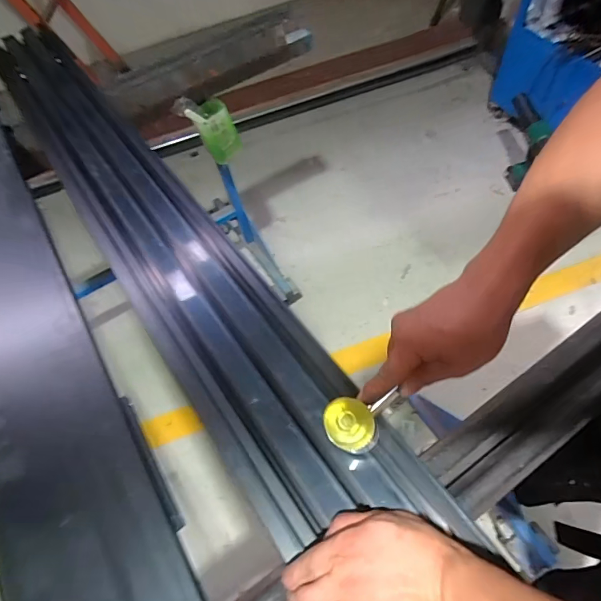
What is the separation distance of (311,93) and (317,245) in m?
0.96

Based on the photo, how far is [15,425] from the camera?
466mm

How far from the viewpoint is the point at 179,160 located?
2.02 metres

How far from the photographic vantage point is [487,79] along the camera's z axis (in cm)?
221.0

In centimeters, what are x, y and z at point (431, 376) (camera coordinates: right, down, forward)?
(11.9, 6.9, 35.3)

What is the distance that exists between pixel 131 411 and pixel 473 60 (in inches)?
104.60

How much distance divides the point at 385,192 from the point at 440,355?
1663 mm

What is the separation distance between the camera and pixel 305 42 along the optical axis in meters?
1.07

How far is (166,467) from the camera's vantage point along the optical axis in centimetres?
129.3

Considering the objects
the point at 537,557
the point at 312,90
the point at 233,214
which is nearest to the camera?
the point at 537,557

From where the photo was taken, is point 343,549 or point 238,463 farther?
point 238,463

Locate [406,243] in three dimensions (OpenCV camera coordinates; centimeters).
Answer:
(45.2, -24.2, 166.3)

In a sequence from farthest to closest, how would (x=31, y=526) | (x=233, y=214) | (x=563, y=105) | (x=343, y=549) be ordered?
(x=563, y=105) → (x=233, y=214) → (x=31, y=526) → (x=343, y=549)

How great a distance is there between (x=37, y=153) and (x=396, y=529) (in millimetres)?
1038

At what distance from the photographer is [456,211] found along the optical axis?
174.2cm

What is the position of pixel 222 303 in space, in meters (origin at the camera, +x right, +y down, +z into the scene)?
(-0.108, 0.004, 0.541)

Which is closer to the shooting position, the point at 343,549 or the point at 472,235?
the point at 343,549

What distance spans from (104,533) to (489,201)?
1.85 metres

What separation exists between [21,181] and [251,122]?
1.64 metres

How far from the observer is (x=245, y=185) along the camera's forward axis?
184.4 centimetres

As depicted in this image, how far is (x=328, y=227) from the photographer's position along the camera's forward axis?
179.8 cm

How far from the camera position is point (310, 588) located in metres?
0.34

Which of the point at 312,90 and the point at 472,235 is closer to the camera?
the point at 472,235
